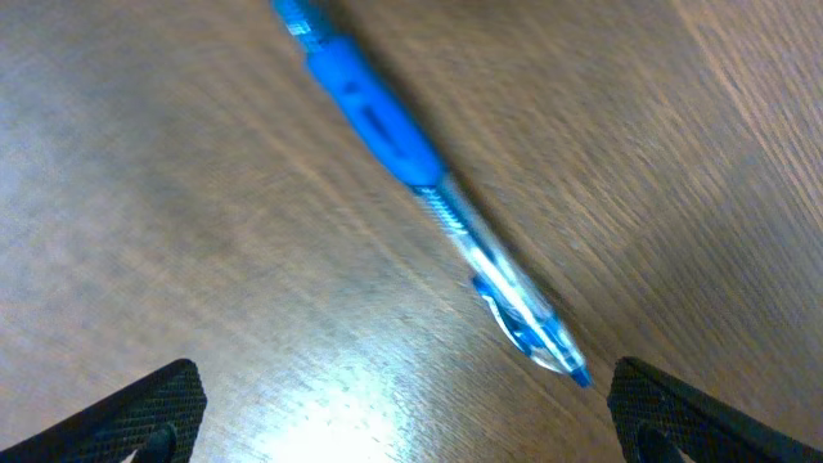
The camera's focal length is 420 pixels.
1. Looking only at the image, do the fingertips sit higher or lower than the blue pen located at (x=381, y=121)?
Lower.
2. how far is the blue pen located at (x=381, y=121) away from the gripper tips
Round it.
Approx. 0.06 m.
